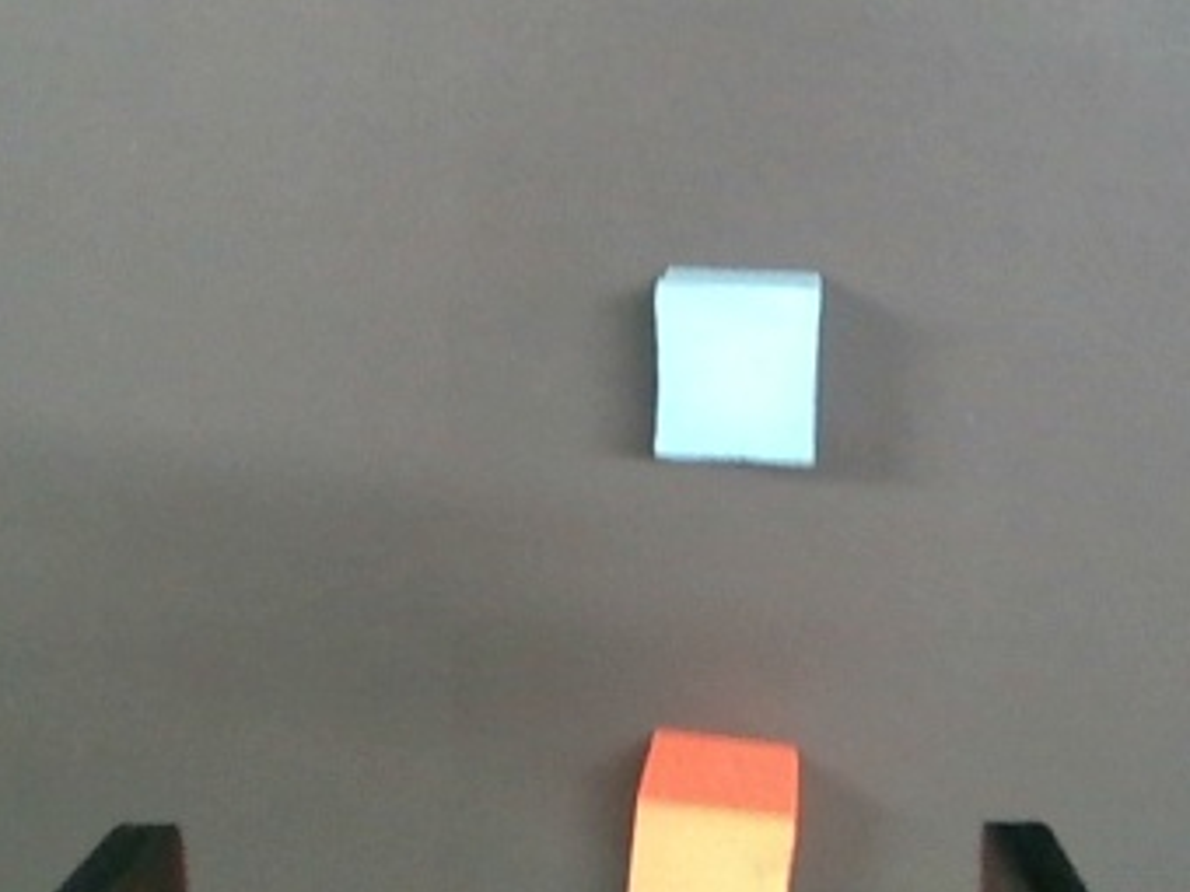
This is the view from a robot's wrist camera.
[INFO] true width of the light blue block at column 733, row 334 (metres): 0.058
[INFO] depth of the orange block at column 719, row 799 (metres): 0.540
